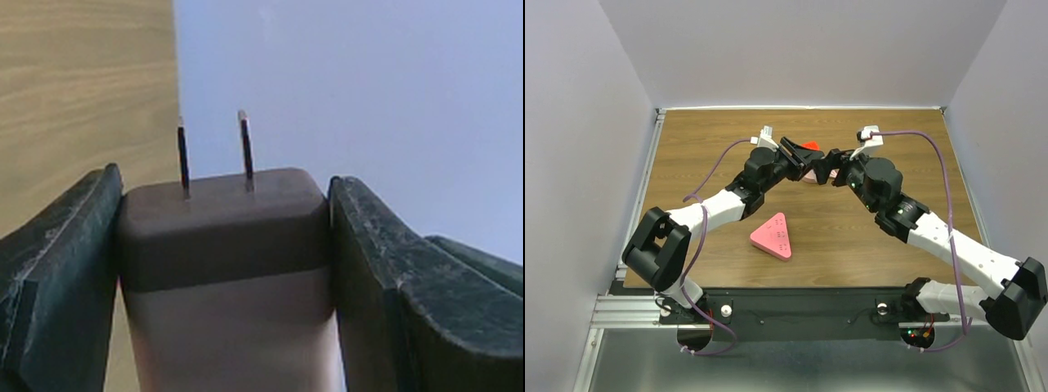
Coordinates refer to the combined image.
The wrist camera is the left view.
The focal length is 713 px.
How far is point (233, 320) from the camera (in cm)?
13.4
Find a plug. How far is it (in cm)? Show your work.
Position in the image: (224, 347)
Endpoints: (122, 289), (329, 254)
Size in pixels = sqrt((329 - 122)^2 + (289 - 254)^2) = 210 px
Actual size ≈ 3.9 cm
Distance = focal length * actual size / size in pixels = 713 * 3.9 / 210 = 13.2 cm
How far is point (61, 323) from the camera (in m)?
0.100
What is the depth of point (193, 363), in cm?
13.5
